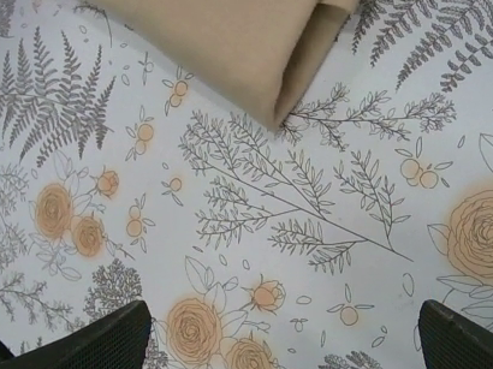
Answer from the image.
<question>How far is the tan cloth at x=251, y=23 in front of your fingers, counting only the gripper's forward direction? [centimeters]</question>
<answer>15.3 centimeters ahead.</answer>
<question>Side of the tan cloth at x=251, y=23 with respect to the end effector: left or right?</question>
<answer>Looks like left.</answer>
